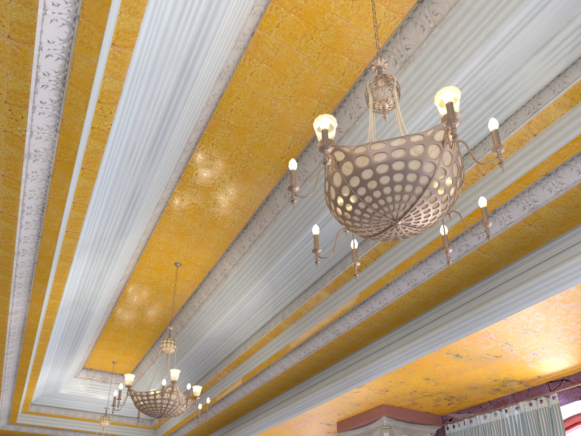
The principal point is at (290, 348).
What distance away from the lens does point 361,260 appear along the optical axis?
483cm

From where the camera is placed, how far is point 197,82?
346cm

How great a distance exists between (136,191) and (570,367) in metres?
4.71

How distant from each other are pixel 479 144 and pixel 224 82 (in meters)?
2.05

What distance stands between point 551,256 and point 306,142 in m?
2.37

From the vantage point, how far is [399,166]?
7.10 ft

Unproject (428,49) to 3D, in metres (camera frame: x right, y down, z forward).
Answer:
(0.98, -2.12, 3.44)

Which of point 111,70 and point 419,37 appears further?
point 419,37

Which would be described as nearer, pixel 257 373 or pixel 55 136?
pixel 55 136

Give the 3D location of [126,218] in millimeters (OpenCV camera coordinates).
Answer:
(-1607, -1280, 4771)

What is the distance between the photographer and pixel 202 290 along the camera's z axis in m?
6.81

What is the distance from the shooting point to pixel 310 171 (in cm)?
463

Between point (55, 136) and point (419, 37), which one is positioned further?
point (419, 37)

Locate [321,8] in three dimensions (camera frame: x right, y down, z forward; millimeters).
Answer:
(222, -2400, 3433)

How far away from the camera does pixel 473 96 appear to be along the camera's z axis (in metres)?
3.50

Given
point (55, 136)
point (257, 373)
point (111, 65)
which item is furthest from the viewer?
point (257, 373)

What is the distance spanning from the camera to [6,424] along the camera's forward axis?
968 centimetres

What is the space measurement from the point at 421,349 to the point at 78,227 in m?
3.42

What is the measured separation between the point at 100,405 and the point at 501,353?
8284 mm

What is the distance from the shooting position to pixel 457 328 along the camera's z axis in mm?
4453

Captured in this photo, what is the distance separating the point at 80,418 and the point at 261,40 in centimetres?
858

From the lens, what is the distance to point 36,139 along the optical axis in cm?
310

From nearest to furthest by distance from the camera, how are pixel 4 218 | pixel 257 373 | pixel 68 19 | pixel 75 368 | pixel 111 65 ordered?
pixel 68 19
pixel 111 65
pixel 4 218
pixel 257 373
pixel 75 368
